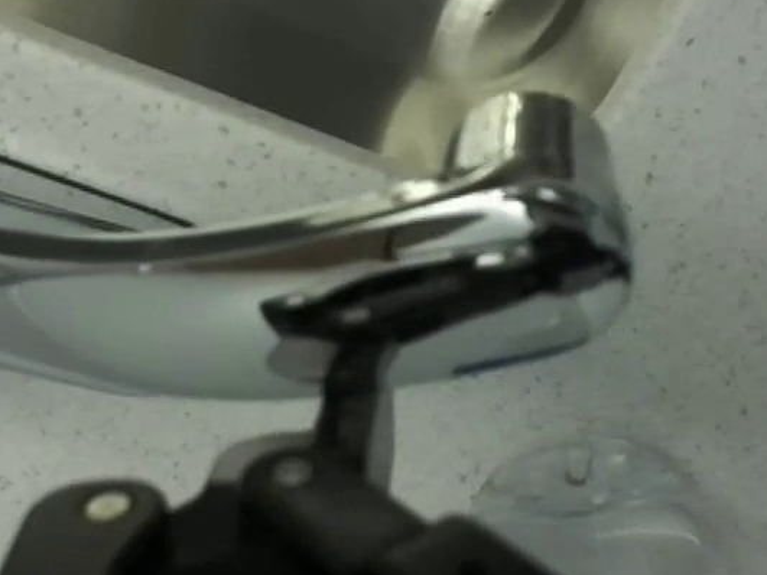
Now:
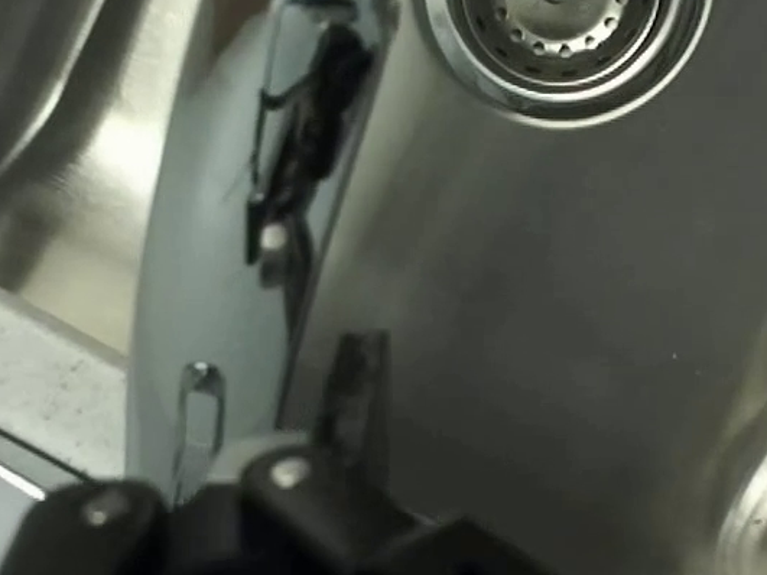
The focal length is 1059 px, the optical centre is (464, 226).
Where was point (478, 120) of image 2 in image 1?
out of view
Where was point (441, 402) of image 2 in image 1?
out of view
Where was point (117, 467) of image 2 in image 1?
out of view
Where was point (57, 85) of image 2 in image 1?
out of view
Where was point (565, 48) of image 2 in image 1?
out of view
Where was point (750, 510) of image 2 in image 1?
out of view
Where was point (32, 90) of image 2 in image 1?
out of view
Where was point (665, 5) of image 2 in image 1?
out of view
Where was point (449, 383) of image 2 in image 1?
out of view
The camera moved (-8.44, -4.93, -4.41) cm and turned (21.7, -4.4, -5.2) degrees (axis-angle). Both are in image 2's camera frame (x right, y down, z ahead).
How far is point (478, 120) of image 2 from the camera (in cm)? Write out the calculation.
In image 1: out of view, so can't triangulate
Estimated depth ~ 44.0 cm
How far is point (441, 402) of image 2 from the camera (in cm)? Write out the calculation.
In image 1: out of view, so can't triangulate
Estimated depth ~ 45.2 cm
